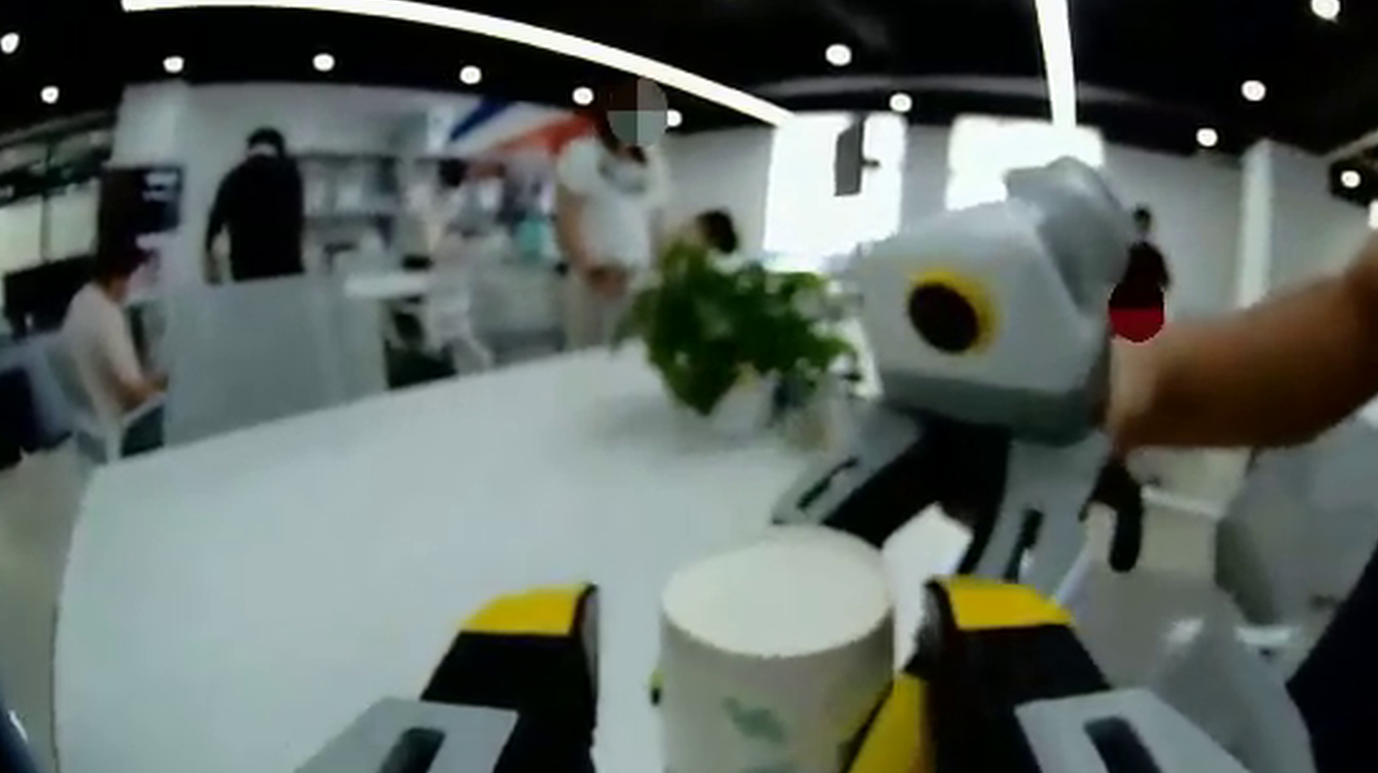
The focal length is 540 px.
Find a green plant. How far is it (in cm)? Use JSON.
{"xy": [719, 323], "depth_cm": 76.5}
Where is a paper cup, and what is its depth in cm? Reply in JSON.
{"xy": [779, 625], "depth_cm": 9.9}
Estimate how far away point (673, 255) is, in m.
0.901
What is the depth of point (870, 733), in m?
0.098
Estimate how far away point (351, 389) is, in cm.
87.9
